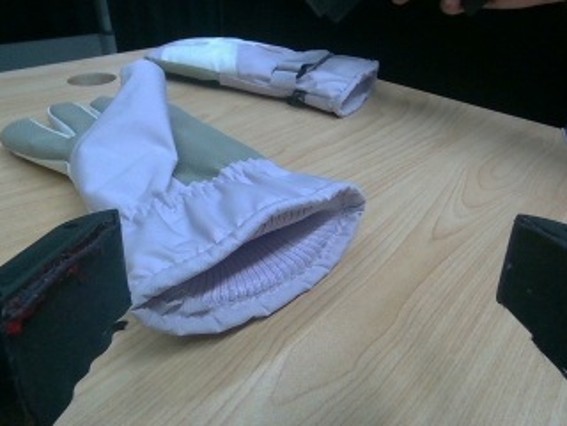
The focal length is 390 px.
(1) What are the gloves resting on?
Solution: The gloves are lying on a table.
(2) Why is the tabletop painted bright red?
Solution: The tabletop isn't red; it has a light wood-grain look.
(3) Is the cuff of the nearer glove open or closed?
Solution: Open
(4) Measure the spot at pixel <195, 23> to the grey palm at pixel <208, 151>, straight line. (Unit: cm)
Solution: Approximately 146.0 cm.
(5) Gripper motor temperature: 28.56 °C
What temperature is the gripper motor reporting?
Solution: 28.56 °C
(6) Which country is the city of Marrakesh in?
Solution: Marrakesh is in Morocco.
